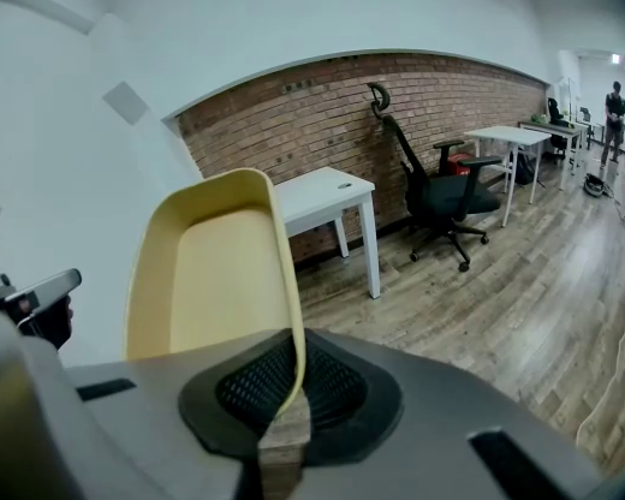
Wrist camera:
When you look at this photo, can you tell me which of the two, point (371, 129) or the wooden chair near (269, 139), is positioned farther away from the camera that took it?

not in view

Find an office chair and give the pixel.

(441, 198)

